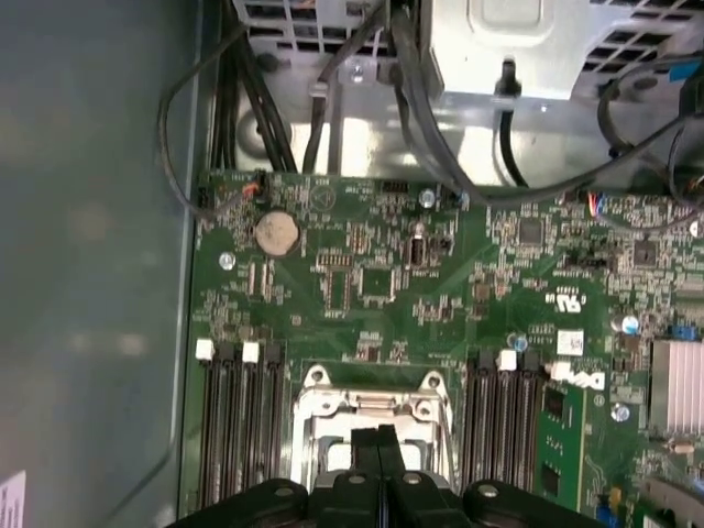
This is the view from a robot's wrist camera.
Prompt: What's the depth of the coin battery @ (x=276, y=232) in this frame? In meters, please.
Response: Approximately 0.204 meters

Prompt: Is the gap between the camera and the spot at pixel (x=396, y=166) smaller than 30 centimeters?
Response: Yes

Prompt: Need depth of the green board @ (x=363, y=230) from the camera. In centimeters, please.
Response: Approximately 21.1 centimeters

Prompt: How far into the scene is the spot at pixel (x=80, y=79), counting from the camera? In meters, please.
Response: Approximately 0.120 meters

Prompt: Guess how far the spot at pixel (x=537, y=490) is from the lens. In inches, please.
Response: Approximately 7.8 inches

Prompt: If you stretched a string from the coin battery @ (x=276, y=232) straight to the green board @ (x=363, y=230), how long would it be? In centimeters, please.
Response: Approximately 4.1 centimeters

